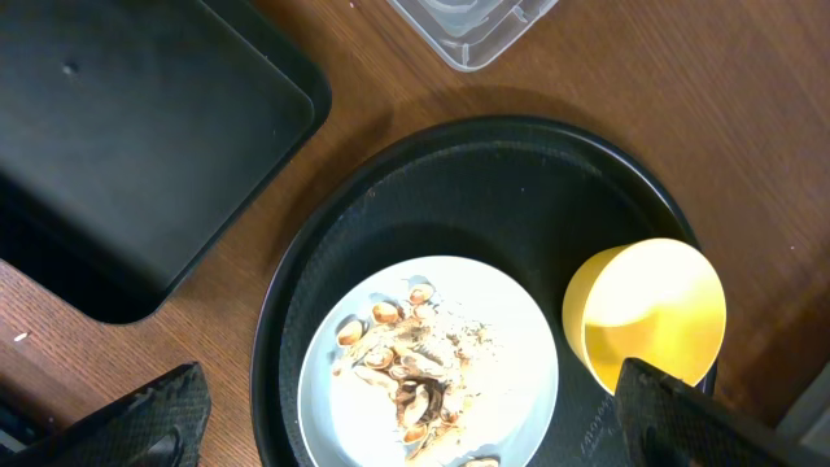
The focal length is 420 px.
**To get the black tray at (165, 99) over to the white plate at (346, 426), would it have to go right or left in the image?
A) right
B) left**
A

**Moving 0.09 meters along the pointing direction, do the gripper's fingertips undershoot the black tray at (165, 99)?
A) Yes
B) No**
A

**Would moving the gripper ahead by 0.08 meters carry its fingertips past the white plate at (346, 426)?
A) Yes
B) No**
B

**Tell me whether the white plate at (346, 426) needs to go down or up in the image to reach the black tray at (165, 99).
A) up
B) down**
A

